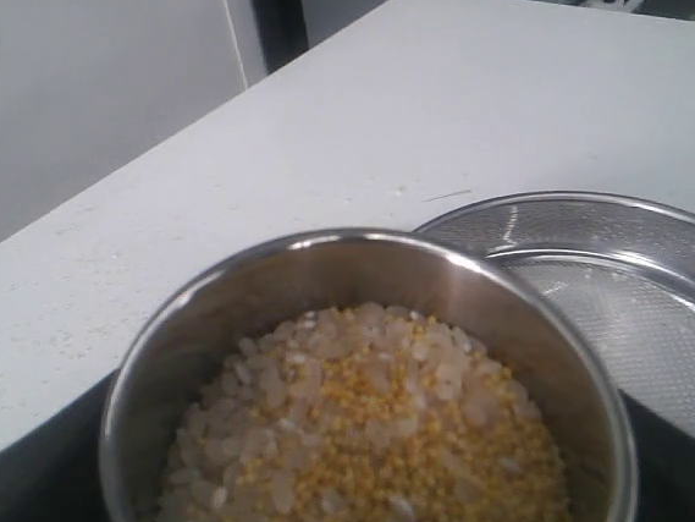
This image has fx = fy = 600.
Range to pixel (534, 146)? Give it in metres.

0.461 metres from the camera.

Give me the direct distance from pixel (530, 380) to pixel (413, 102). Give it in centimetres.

About 47.7 centimetres.

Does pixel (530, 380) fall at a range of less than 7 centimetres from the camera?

nope

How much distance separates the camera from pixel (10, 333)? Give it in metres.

Depth: 0.386 metres.

